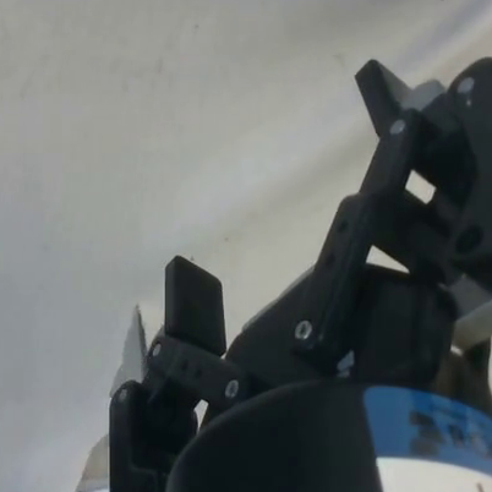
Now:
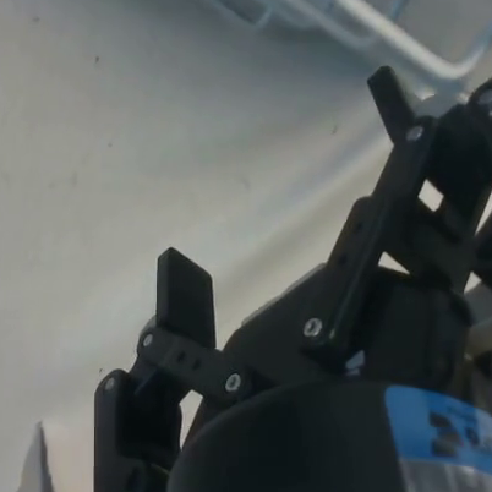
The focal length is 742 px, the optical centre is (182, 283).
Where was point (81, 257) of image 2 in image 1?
[170, 147]
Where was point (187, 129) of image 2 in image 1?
[278, 5]
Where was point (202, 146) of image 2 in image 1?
[294, 23]
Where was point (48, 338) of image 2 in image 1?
[141, 227]
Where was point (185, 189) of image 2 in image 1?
[276, 71]
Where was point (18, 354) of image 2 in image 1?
[113, 243]
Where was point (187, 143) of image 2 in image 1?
[278, 21]
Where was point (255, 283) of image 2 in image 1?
[351, 169]
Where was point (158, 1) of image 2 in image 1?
out of view
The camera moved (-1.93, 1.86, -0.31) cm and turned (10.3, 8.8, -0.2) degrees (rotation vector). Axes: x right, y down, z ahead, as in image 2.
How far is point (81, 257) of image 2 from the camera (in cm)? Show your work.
In image 1: (170, 147)
Lens distortion: small
With the camera's turn undone = (170, 147) rotated by (-10.3, -8.8, 0.2) degrees = (56, 281)
Shift in x = 56 - 81 = -25 px
Pixels from centre = 56 - 182 = -126 px
Depth = (focal length * move right - pixels from centre * move ahead) / shift = (742 * (-1.93) - (-126) * (-0.31)) / (-25) = (-1432.06 - 39.06) / (-25) = -1471.12 / (-25) = 58.8 cm
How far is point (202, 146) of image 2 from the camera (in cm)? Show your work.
In image 1: (294, 23)
Lens distortion: small
With the camera's turn undone = (294, 23) rotated by (-10.3, -8.8, 0.2) degrees = (177, 168)
Shift in x = 177 - 202 = -25 px
Pixels from centre = 177 - 182 = -5 px
Depth = (focal length * move right - pixels from centre * move ahead) / shift = (742 * (-1.93) - (-5) * (-0.31)) / (-25) = (-1432.06 - 1.55) / (-25) = -1433.61 / (-25) = 57.3 cm
